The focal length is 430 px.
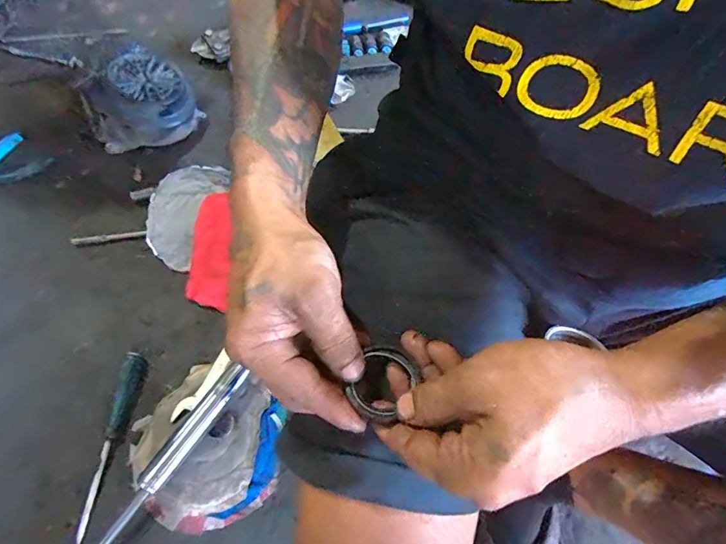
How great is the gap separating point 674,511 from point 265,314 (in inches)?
13.69

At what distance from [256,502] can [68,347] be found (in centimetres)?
32.6

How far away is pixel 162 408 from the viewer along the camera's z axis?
55.3 centimetres

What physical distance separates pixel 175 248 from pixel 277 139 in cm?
43.7

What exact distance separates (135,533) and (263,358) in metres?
0.415

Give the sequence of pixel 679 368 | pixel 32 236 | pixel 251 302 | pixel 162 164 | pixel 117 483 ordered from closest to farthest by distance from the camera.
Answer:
pixel 679 368, pixel 251 302, pixel 117 483, pixel 32 236, pixel 162 164

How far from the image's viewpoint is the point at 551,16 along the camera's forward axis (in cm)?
20.5

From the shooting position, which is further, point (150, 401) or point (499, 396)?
point (150, 401)

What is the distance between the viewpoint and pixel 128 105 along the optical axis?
0.674m

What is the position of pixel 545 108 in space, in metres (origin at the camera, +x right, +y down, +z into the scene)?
(0.097, -0.087, 0.222)

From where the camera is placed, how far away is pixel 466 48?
0.240 metres

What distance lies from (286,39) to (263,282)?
17.2cm

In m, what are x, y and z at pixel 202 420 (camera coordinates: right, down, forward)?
(-0.192, 0.178, 0.518)

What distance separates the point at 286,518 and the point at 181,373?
0.749 ft

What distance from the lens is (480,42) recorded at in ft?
0.768

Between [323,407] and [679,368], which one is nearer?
[679,368]

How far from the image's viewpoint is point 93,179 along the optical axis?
27.49 inches

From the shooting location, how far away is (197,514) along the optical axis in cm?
50.6

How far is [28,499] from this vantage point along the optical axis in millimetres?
516

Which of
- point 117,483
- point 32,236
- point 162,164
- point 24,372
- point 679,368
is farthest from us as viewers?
point 162,164

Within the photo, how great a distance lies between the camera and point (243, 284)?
0.228 metres

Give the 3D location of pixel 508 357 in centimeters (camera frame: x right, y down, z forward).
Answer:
(6.7, 4.0, 19.5)

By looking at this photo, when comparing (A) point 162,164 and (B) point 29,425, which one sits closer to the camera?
(B) point 29,425
